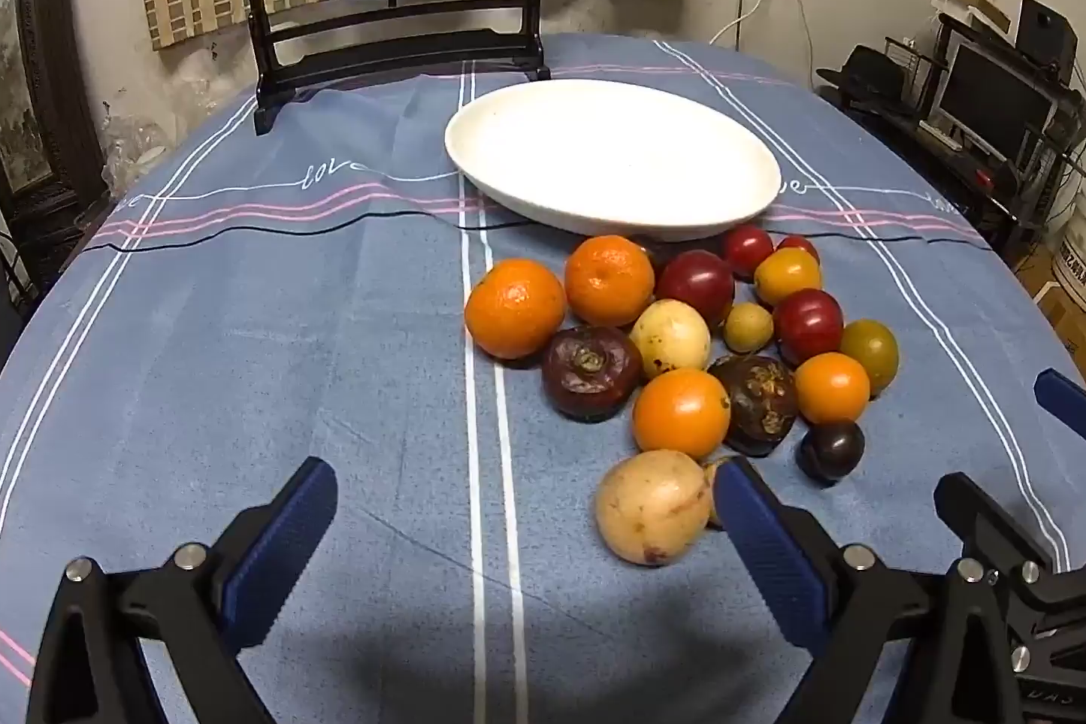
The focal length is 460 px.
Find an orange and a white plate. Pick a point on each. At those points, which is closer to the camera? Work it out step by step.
Orange: at (517, 303), depth ≈ 19.3 cm
White plate: at (584, 157), depth ≈ 34.8 cm
Compare the depths: 19.3 < 34.8
Answer: orange
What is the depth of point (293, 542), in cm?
8.1
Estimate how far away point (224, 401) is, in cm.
19.2
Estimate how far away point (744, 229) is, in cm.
25.1
